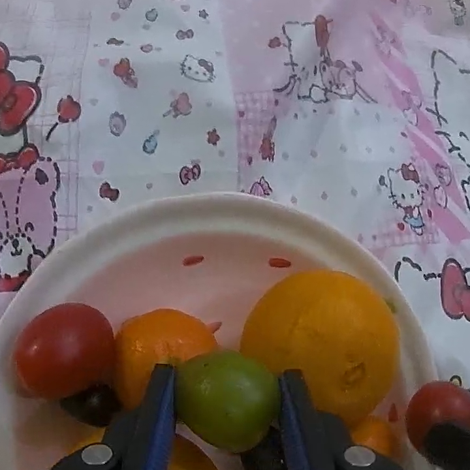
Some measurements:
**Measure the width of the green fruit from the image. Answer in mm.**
31

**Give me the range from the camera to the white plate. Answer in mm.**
165

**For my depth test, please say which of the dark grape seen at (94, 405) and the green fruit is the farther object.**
dark grape

